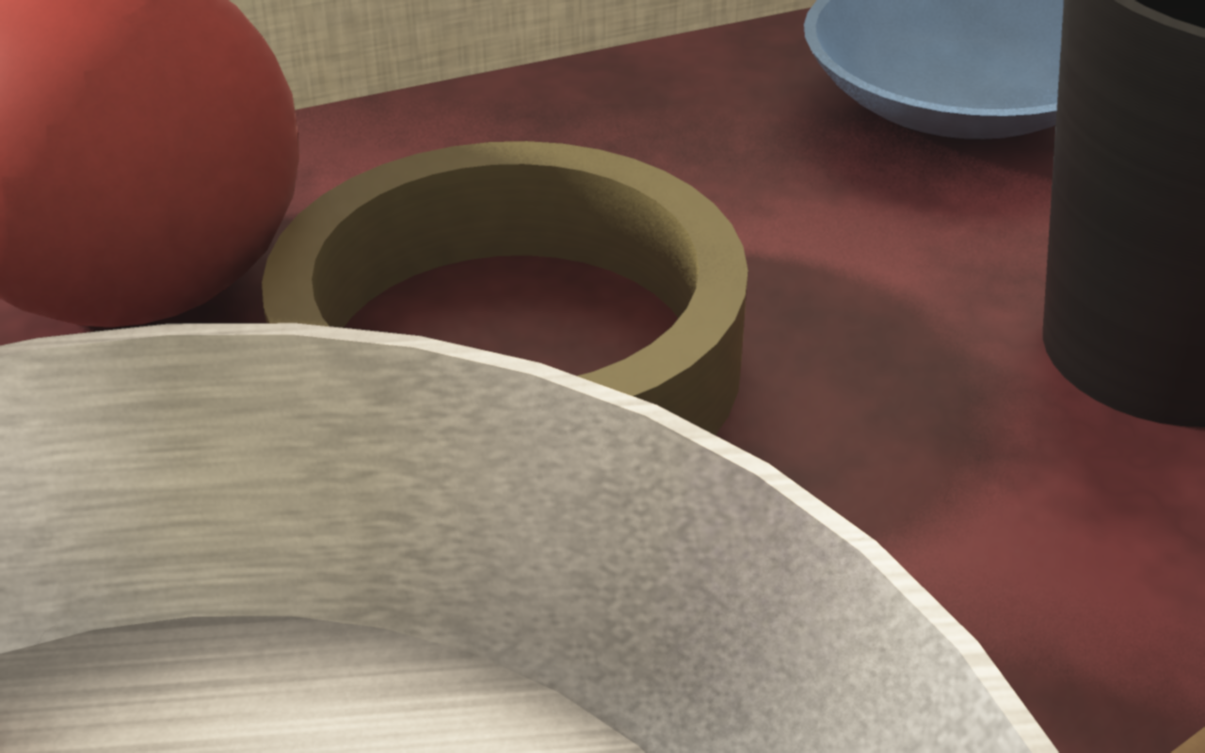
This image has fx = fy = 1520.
Question: How much greater is the camera distance to the bowl at (944, 61) than to the spot at pixel (232, 165), in cm? Reply in plain English.
Answer: Roughly 11.5 centimeters.

Question: What's the camera's distance to the spot at pixel (387, 324), in cm? Reply in plain English.
Answer: Somewhere near 32.5 centimeters.

Question: In this picture, how far from the camera is the spot at pixel (183, 500), in cm? Reply in plain English.
Answer: 25.1 centimeters, roughly.

Question: Along the viewing direction, how far away is the spot at pixel (7, 167), in cm? Reply in plain English.
Answer: It's about 27.7 centimeters away.

Question: Next, the distance between the spot at pixel (1013, 728) and the bowl at (944, 61). [cm] Reply in plain English.
Answer: The distance is about 26.0 centimeters.

Question: Is it the case that the spot at pixel (1013, 728) is closer to the camera than the spot at pixel (1188, 197)?
Answer: Yes

